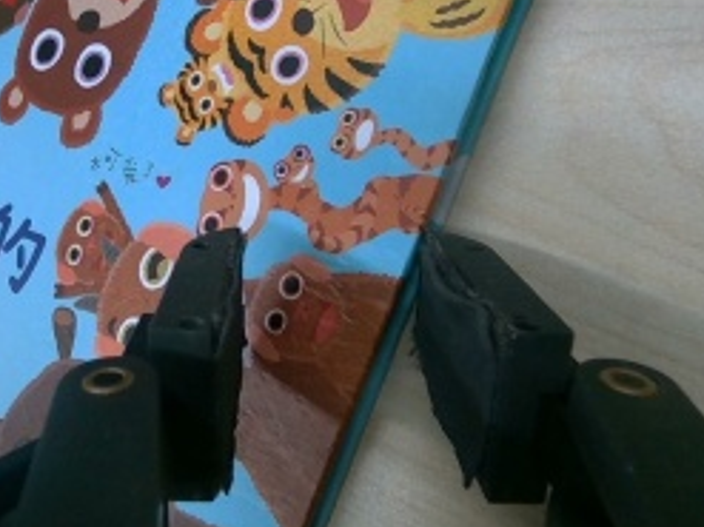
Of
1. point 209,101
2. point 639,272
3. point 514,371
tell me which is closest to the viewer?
point 514,371

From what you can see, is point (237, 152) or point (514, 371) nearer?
point (514, 371)

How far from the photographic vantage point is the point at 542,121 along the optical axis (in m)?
0.13

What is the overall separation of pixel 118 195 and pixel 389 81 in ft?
0.23

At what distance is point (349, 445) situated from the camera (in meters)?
0.12

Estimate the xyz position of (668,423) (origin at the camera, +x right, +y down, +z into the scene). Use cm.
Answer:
(3.0, 1.5, 6.5)

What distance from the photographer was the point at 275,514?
12.6cm

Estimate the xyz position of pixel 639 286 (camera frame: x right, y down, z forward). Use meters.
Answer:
(0.051, 0.004, 0.117)

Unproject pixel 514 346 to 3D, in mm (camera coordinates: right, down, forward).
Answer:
(17, 9, 71)

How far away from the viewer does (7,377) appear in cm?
15.5

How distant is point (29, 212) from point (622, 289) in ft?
0.47

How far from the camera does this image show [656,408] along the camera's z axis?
0.07 m

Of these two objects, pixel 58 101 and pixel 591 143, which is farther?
pixel 58 101

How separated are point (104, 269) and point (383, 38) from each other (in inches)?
3.35

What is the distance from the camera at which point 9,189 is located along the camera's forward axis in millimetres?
162

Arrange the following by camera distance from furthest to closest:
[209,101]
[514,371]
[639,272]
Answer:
[209,101] > [639,272] > [514,371]

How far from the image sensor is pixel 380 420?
0.13 meters

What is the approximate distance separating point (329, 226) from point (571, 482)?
0.07m

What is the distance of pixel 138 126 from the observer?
148 millimetres

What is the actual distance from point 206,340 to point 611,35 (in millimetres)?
100

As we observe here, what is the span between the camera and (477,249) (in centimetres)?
9.1

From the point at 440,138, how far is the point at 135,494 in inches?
3.52

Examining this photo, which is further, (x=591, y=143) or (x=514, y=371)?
(x=591, y=143)
